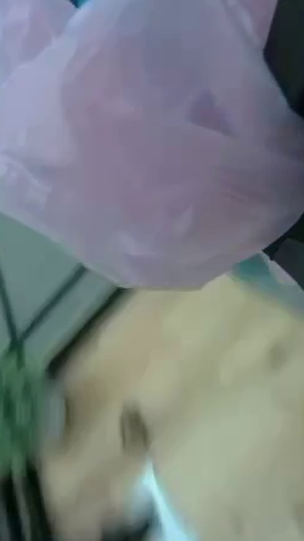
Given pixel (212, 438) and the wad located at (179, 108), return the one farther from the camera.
pixel (212, 438)
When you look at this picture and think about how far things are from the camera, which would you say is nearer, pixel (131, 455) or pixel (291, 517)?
pixel (291, 517)
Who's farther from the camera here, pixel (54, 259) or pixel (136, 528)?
pixel (54, 259)
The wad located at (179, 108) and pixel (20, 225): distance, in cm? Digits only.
257.4
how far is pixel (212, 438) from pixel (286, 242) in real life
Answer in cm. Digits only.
44.9
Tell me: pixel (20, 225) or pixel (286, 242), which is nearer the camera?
pixel (286, 242)
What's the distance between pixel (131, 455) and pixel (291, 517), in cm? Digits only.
21.4
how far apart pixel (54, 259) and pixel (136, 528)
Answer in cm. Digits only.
197.6
